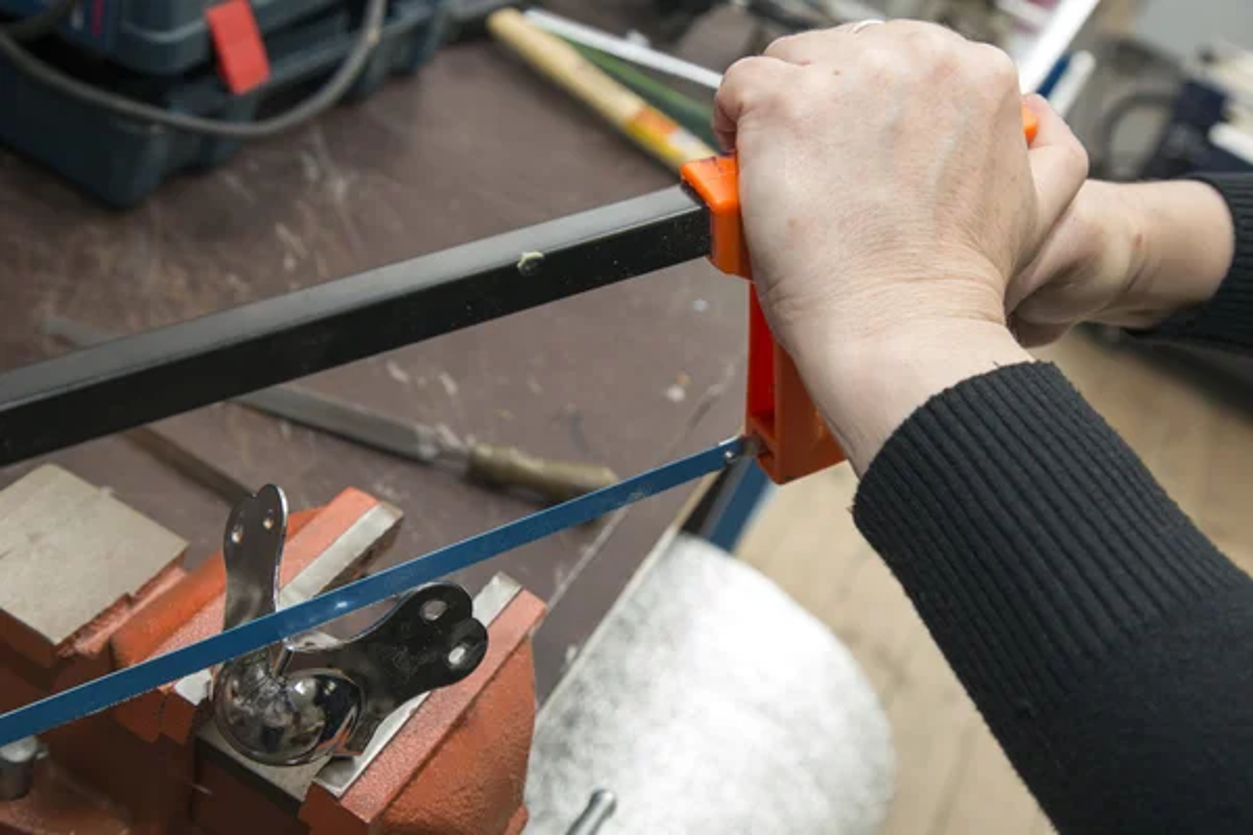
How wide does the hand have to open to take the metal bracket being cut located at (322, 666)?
0.084m
